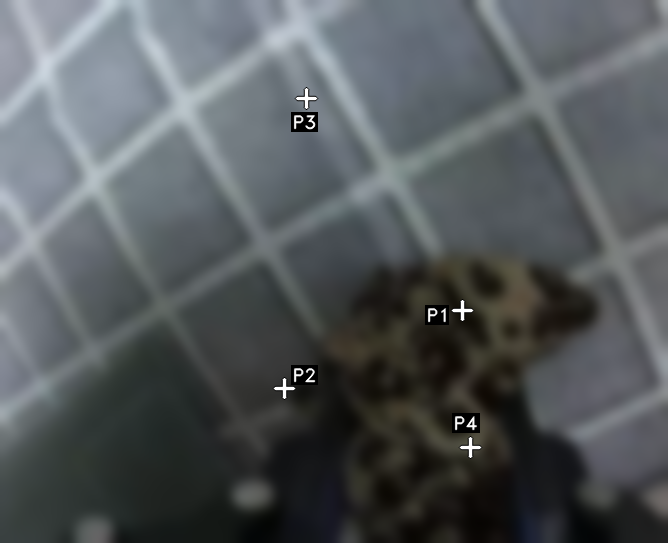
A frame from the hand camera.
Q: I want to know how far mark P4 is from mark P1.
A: 0.028 m.
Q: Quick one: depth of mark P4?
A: 0.086 m.
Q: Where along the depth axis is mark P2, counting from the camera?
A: 0.135 m.
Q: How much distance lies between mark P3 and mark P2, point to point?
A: 0.071 m.
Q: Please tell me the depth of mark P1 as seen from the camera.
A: 0.103 m.
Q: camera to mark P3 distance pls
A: 0.112 m.
